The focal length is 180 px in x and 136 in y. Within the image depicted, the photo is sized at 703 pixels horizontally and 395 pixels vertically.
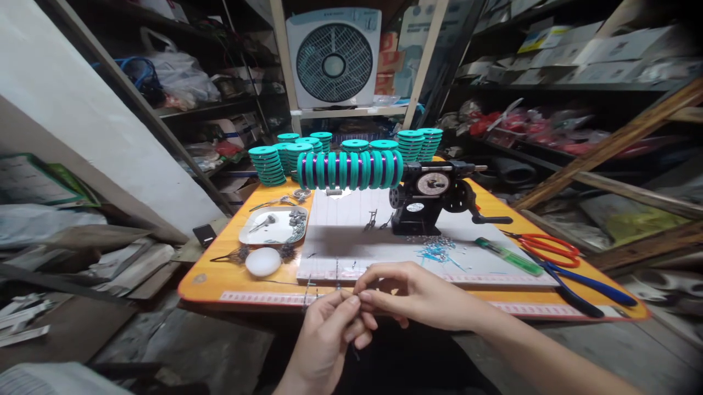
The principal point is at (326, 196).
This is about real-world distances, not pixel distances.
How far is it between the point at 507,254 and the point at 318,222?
358mm

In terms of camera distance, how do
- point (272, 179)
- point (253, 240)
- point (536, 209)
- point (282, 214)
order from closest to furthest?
point (253, 240)
point (282, 214)
point (272, 179)
point (536, 209)

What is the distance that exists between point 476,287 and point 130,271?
1.164 m

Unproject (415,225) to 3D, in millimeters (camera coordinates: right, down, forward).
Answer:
(176, 76, 345)

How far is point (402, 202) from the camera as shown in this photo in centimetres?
29.0

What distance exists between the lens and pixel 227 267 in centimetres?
31.7

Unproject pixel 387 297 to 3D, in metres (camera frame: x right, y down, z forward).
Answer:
(0.068, 0.149, 0.192)

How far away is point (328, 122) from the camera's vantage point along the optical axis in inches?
39.71

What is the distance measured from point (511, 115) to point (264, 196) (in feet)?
5.257

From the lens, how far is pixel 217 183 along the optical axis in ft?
4.304

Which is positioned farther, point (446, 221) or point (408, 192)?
point (446, 221)

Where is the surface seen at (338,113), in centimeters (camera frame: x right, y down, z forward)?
(4.9, -43.2, 68.8)

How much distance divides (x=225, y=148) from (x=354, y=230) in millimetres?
1202

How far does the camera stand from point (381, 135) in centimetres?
96.6

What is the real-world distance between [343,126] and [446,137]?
1.334m

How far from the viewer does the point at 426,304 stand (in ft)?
0.572

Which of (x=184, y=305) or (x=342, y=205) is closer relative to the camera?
(x=184, y=305)

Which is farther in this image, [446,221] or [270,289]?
[446,221]

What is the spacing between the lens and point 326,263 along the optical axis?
0.294m

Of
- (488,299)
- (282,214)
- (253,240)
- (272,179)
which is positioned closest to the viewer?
(488,299)

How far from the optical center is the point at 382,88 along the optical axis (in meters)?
0.817

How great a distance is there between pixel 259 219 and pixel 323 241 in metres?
0.175

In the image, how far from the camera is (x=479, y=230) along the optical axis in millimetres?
348
